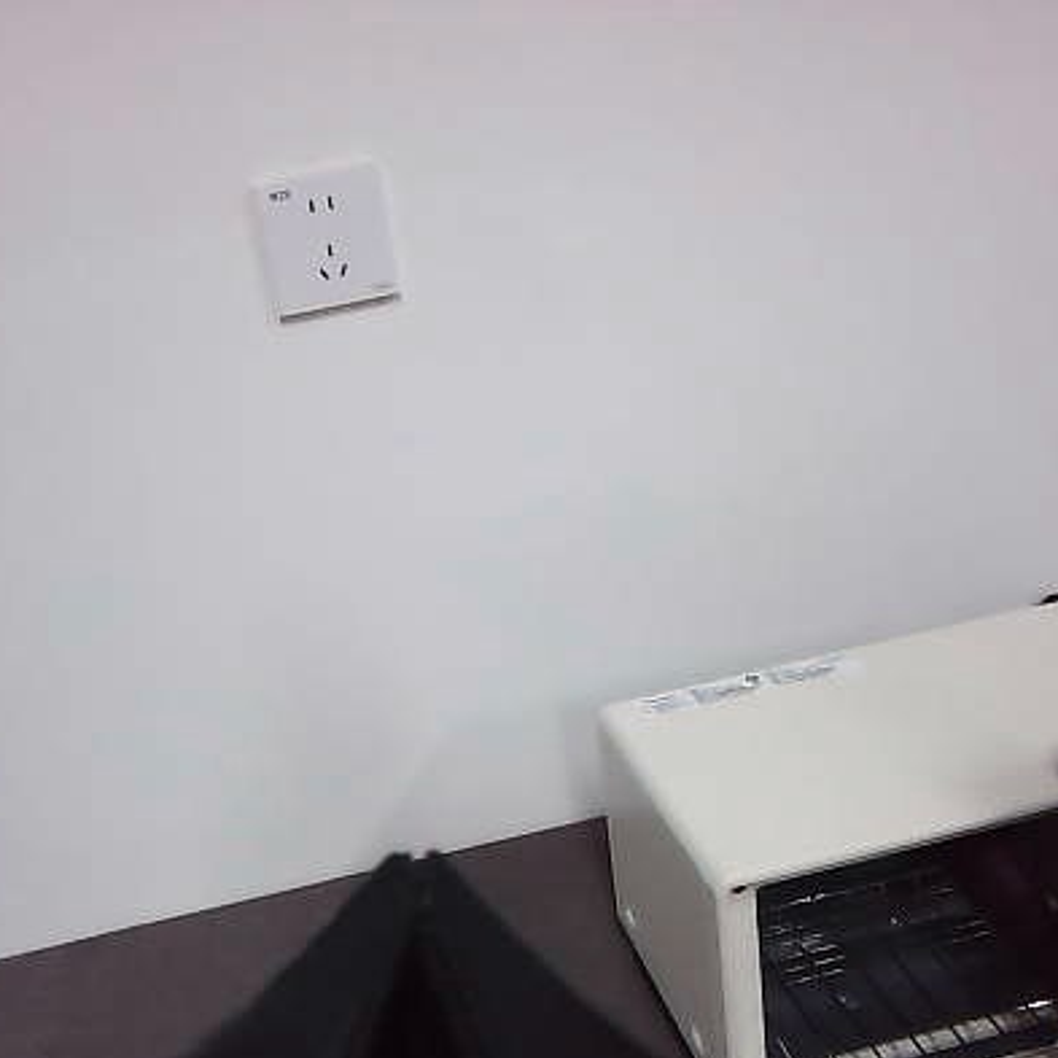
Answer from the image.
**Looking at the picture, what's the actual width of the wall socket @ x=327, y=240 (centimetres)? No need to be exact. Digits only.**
9

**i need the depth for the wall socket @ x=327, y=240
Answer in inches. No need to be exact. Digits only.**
33

